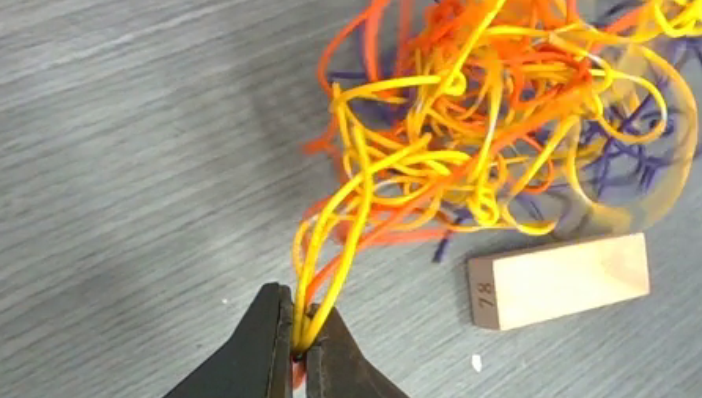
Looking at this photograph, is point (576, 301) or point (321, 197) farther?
point (576, 301)

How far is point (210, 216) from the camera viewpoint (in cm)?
19.9

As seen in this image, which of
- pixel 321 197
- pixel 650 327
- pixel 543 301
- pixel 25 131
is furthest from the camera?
pixel 650 327

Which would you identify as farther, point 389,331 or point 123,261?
point 389,331

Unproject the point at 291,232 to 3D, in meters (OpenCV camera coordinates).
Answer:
(-0.018, 0.010, 0.211)

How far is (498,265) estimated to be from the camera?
0.231 meters

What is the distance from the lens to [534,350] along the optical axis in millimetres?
255

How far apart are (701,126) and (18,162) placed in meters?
0.276

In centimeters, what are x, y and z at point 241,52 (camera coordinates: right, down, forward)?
(-3.3, -4.4, 20.6)

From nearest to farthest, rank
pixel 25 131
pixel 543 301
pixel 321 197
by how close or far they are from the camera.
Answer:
pixel 25 131, pixel 321 197, pixel 543 301

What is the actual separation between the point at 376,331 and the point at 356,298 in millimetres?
13

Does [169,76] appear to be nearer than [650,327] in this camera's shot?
Yes

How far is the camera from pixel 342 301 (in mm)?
218

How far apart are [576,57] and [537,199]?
0.280ft

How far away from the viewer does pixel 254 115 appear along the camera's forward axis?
20.7 centimetres

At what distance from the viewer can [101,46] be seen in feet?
0.613

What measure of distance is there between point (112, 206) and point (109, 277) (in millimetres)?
20

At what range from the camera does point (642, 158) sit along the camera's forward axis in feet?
0.934

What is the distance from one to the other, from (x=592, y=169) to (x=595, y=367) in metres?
0.078

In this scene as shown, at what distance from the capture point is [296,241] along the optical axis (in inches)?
8.22

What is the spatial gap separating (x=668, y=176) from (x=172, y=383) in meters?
0.222

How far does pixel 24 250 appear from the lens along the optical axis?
17.4 centimetres

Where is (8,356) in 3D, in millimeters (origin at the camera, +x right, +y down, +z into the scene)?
(-89, 41, 170)
